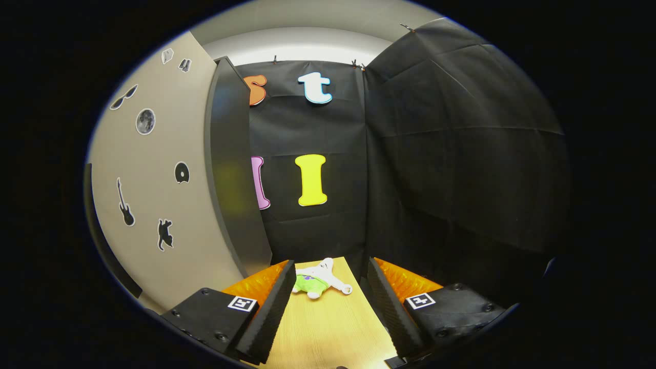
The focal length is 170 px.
[request] For this image, is the camera closer to the spot at pixel (343,187) or not, when compared with the spot at pixel (254,216)?
[reply] no
[request] Tell me how far into the scene the spot at pixel (451,135) sits, measured from the camera. Round it. Say it as you would aloud.
[reply] forty-four centimetres
[request] How far off is the spot at pixel (254,216) from the spot at pixel (204,160)? Round it. Say it as you would aloud.
[reply] thirty-three centimetres
[request] camera to the spot at pixel (437,94) distance pls
Round it. Say it as you would aloud.
[reply] forty-three centimetres
[request] depth of the spot at pixel (204,160)
Round it. Say it as you would aloud.
[reply] twenty-eight centimetres
[request] Find the distance between the spot at pixel (408,92) and the camera. Round it. Say it as you would aloud.
[reply] fifty-seven centimetres
[request] Could you work out the distance between the spot at pixel (453,155) and the spot at pixel (437,94)? Round it. Say it as you would aloud.
[reply] twenty-eight centimetres
